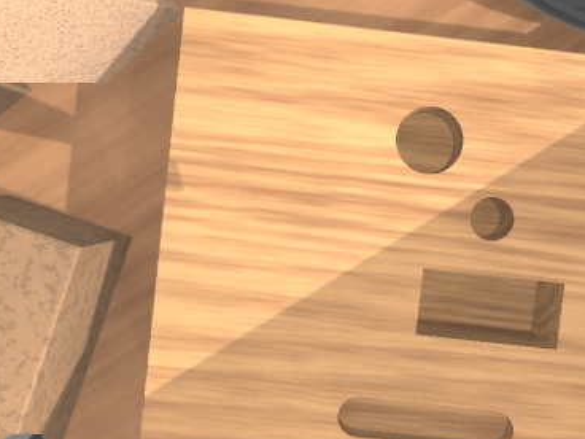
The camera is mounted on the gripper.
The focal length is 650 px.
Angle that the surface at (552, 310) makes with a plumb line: 0°
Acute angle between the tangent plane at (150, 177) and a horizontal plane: 0°
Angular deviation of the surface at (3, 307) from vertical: 90°
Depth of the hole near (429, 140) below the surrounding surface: 17 millimeters
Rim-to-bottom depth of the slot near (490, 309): 27 millimeters
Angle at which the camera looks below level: 85°
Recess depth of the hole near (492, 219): 17 millimeters
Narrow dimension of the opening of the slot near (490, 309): 20 millimeters
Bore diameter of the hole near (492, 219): 13 millimeters
